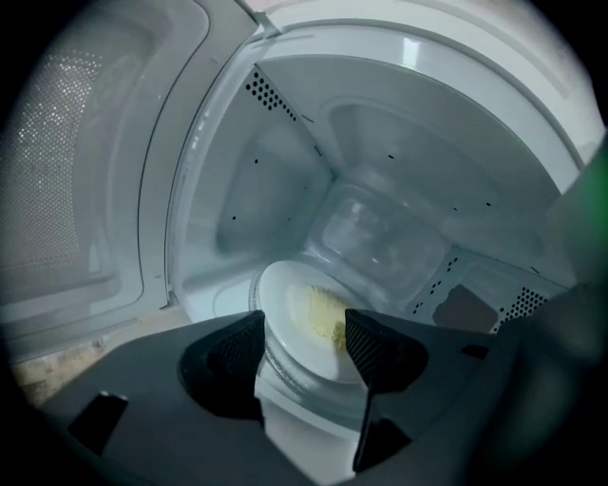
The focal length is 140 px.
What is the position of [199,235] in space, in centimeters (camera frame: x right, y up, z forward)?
(-7.6, 0.4, 8.8)

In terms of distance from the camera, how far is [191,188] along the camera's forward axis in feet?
0.226

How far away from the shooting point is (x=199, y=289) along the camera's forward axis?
0.104m

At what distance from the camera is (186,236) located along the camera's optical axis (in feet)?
0.263

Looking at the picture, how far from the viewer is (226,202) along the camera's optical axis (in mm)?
97

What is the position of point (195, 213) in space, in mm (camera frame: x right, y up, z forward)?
(-71, 19, 78)

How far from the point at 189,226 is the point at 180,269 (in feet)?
0.118

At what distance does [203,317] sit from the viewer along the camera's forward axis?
94mm

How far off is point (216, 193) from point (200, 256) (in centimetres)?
5.1

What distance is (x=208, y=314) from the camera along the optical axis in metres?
0.096

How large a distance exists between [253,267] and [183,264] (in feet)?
0.234

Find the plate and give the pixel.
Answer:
(295,305)

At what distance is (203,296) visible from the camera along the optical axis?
0.339 ft

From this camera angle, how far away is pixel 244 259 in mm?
141
